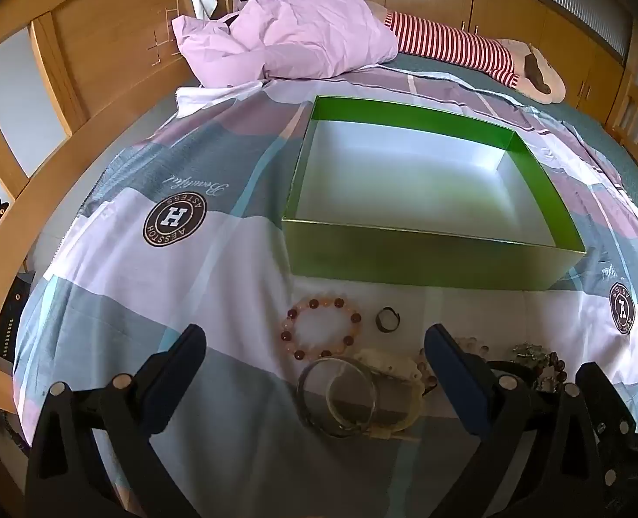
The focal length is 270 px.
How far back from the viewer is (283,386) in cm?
17.6

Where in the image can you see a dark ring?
(388, 320)

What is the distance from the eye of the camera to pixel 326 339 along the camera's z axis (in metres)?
0.196

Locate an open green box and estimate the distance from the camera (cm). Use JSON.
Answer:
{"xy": [422, 257], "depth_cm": 18.3}

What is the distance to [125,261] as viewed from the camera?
230 mm

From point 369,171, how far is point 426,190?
0.236 feet

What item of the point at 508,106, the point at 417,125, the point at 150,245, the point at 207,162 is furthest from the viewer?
the point at 508,106

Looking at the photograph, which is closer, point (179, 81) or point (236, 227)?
point (236, 227)

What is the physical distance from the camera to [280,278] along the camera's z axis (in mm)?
223

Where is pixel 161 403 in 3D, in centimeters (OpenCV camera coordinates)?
(-4.9, 4.6, 6.4)

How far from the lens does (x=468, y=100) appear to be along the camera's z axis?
463 millimetres

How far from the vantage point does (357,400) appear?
0.558 ft

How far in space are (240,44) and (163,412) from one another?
24.07 inches

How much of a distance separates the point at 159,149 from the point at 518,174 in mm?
493

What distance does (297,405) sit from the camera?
168mm

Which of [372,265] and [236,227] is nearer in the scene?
[372,265]

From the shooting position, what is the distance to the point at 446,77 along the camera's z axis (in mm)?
507

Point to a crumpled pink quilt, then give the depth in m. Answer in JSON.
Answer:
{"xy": [288, 40], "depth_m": 0.433}

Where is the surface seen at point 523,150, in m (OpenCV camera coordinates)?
(0.261, -0.134, 0.244)

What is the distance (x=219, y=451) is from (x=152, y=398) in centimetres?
13.0
